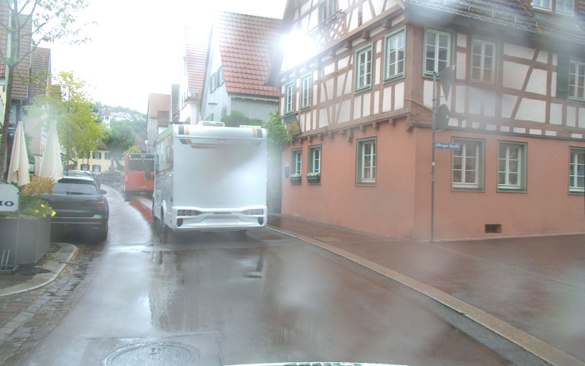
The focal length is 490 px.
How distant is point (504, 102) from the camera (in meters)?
13.2

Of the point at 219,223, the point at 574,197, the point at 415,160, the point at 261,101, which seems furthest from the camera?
the point at 261,101

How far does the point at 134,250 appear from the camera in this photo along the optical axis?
1007cm

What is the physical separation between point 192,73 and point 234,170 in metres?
33.6

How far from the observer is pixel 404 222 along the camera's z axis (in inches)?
491

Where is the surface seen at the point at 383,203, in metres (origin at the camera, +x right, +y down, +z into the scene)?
(2.34, 0.61, 13.35)

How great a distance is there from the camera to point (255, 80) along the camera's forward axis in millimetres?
28146

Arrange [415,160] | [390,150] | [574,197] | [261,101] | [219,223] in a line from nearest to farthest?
[219,223] → [415,160] → [390,150] → [574,197] → [261,101]

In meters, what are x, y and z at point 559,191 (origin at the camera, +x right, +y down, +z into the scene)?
(7.43, 0.31, 13.95)

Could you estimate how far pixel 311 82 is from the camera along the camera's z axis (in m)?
17.5

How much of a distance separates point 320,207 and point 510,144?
20.9 feet

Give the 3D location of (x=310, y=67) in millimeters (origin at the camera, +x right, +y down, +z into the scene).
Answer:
(452, -3823, 17561)

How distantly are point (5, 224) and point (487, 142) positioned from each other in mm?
10967

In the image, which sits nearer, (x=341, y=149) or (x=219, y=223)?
(x=219, y=223)

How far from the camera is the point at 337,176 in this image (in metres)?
15.8

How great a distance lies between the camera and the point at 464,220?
41.2 ft

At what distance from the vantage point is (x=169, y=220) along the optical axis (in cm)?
1207

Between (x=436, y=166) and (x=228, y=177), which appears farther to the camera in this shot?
(x=436, y=166)

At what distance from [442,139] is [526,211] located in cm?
329

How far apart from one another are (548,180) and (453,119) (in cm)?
356

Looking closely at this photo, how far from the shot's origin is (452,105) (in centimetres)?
1251

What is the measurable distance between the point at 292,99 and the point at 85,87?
1127 cm

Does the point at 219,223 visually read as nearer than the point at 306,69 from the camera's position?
Yes
